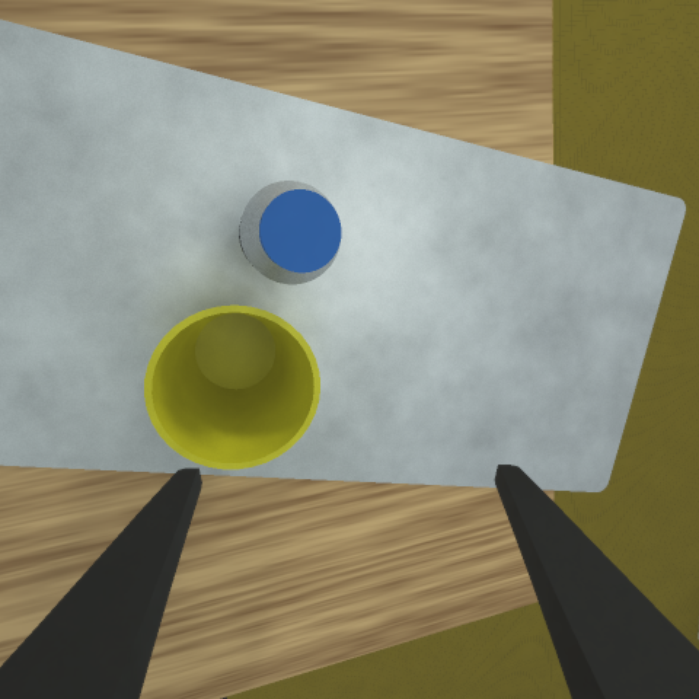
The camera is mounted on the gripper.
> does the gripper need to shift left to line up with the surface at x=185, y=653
yes
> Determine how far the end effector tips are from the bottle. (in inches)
4.0 inches in a straight line.
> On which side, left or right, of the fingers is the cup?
Left for the cup.
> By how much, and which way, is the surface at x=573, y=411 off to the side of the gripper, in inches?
It's 6.8 inches to the right.
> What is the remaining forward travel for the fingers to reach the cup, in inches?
Around 6.2 inches forward.
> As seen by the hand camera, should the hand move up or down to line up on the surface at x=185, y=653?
Move the hand down.
